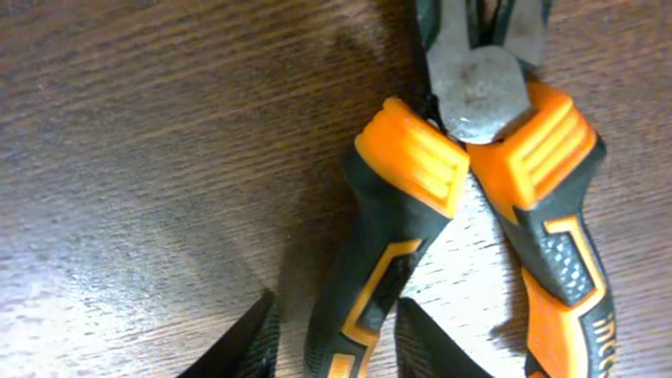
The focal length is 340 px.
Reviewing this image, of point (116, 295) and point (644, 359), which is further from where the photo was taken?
point (644, 359)

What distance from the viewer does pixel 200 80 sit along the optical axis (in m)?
0.07

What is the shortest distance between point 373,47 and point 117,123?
5.5cm

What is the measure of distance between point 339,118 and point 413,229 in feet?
0.09

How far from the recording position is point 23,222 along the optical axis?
0.260 feet

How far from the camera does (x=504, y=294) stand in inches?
4.06

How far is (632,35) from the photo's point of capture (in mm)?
70

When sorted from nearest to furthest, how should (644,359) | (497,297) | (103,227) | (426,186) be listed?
1. (426,186)
2. (103,227)
3. (497,297)
4. (644,359)

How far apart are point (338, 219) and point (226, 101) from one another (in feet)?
0.12

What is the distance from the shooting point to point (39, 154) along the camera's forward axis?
7.2 cm

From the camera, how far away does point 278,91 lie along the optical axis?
2.76 inches

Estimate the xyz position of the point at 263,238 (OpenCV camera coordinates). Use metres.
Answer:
(-0.018, 0.013, 0.087)

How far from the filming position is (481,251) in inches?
3.72

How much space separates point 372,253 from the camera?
0.07m

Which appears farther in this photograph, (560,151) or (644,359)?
(644,359)

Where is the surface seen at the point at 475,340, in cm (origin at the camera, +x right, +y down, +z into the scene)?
(4.7, 5.1, 11.2)

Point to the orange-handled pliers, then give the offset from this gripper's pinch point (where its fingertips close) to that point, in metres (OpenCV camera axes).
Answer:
[411, 158], offset (0.014, -0.040, -0.035)
